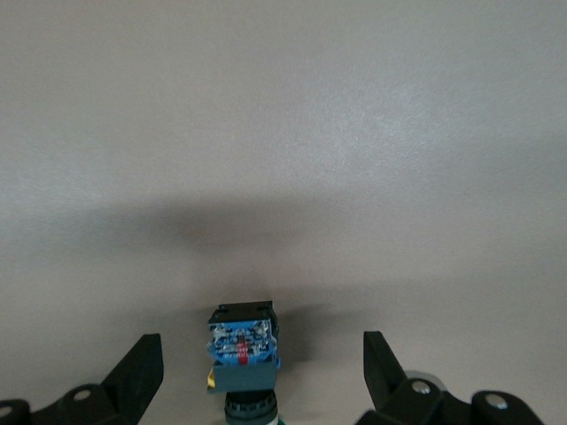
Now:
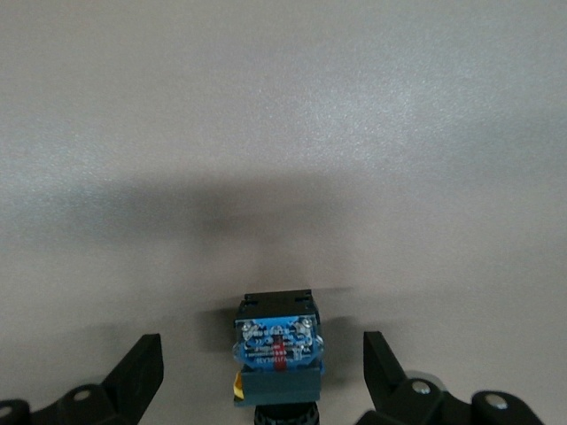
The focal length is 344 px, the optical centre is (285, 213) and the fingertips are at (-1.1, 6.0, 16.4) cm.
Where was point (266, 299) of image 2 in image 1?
[235, 308]
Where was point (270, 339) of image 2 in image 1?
[235, 339]
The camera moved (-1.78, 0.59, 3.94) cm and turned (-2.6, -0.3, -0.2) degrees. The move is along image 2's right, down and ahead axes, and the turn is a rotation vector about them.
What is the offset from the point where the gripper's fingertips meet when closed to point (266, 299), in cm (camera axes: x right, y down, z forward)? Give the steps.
In image 1: (235, 308)
Lens distortion: small
With the camera's turn undone = (235, 308) rotated by (2.6, 0.3, 0.2) degrees = (237, 291)
Disparity in x = 237 - 266 = -29 px
Pixels from centre = 237 - 285 = -48 px
Depth = (focal length * move right - pixels from centre * move ahead) / disparity = (344 * (-1.78) - (-48) * 3.94) / (-29) = (-612.32 - (-189.12)) / (-29) = -423.2 / (-29) = 14.6 cm
Right of the camera = (x - centre x) * depth / focal length = (266 - 285) * 14.6 / 344 = -0.8 cm
Down from the camera = (y - centre y) * depth / focal length = (299 - 213) * 14.6 / 344 = 3.6 cm
From the fingertips = (right, down, depth) - fingertips = (-0.8, 3.6, 14.6) - (-1.1, 6.0, 16.4) = (0.3, -2.4, -1.8) cm
Between the fingers? no
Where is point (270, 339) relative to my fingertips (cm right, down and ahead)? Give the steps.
In image 1: (235, 339)
Lens distortion: small
With the camera's turn undone = (235, 339) rotated by (2.6, 0.3, 0.2) degrees = (237, 321)
Disparity in x = 237 - 270 = -33 px
Pixels from centre = 237 - 285 = -48 px
Depth = (focal length * move right - pixels from centre * move ahead) / disparity = (344 * (-1.78) - (-48) * 3.94) / (-33) = (-612.32 - (-189.12)) / (-33) = -423.2 / (-33) = 12.8 cm
Right of the camera = (x - centre x) * depth / focal length = (270 - 285) * 12.8 / 344 = -0.6 cm
Down from the camera = (y - centre y) * depth / focal length = (339 - 213) * 12.8 / 344 = 4.7 cm
From the fingertips = (right, down, depth) - fingertips = (-0.6, 4.7, 12.8) - (-1.1, 6.0, 16.4) = (0.5, -1.3, -3.6) cm
Between the fingers? maybe
